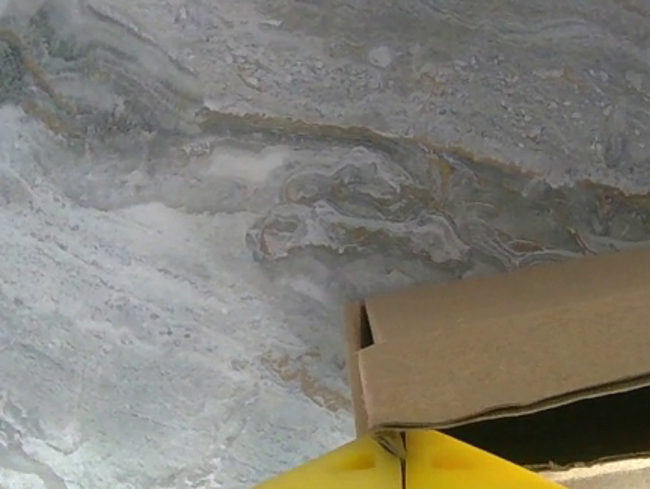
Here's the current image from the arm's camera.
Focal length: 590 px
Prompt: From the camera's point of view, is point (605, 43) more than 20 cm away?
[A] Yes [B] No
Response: A

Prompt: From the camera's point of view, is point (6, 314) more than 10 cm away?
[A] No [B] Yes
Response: B

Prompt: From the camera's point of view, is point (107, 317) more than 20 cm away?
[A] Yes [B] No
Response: A

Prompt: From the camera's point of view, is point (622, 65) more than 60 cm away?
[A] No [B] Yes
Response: A

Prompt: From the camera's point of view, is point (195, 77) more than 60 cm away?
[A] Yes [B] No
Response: B

